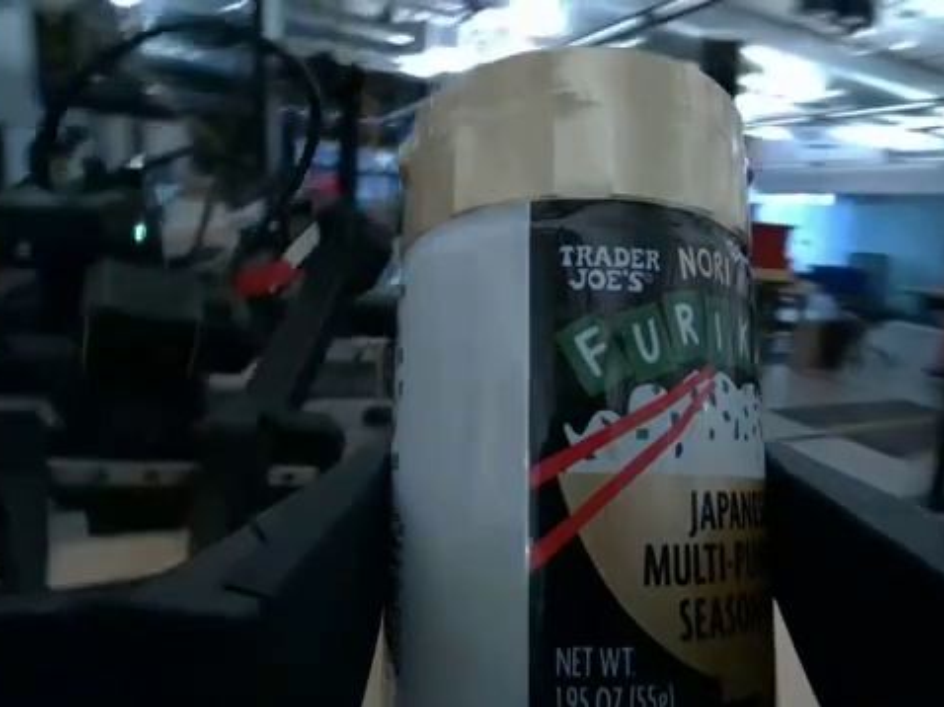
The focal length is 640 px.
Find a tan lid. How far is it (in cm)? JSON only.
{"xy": [591, 121], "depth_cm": 8.3}
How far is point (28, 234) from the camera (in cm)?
29.8
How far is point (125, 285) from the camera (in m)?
0.28
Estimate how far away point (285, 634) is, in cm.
6.2
